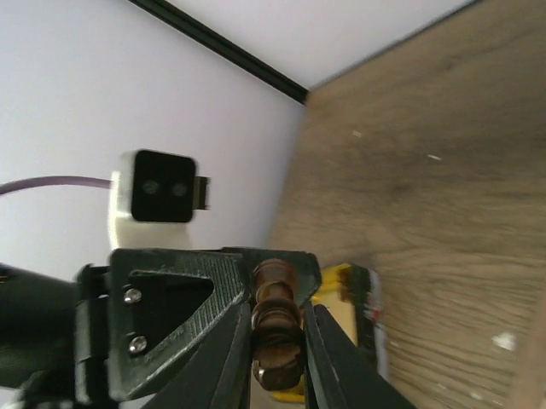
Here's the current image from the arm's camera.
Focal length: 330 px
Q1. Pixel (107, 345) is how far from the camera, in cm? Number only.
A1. 16.0

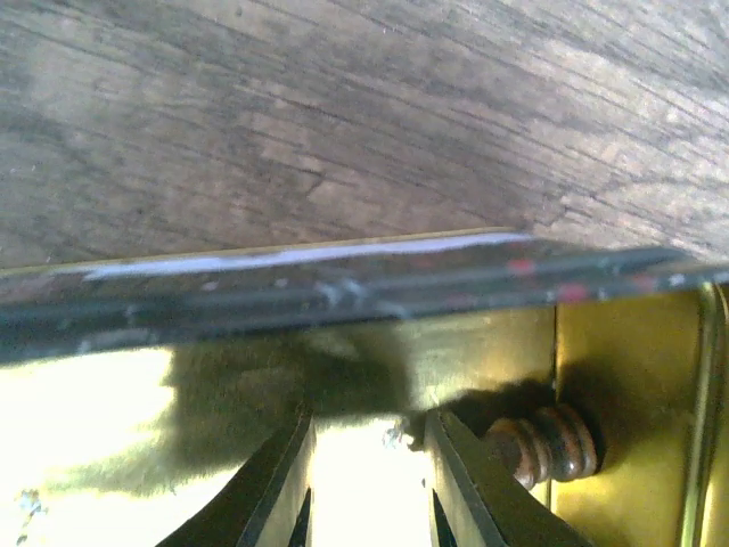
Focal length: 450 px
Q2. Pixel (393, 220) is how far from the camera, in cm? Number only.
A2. 10.1

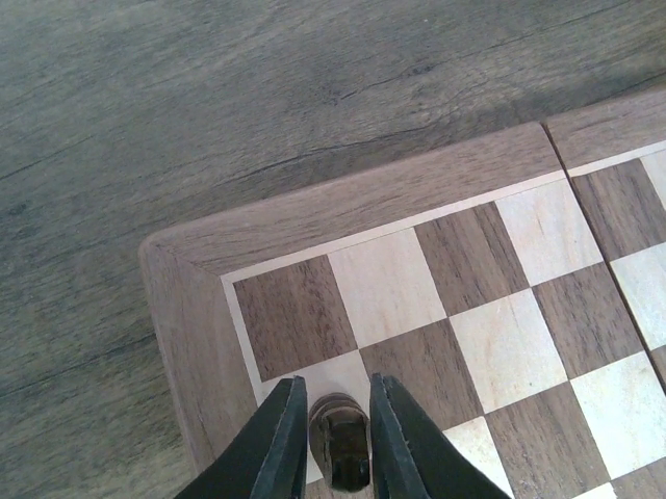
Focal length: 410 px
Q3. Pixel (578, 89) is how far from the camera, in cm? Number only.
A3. 17.9

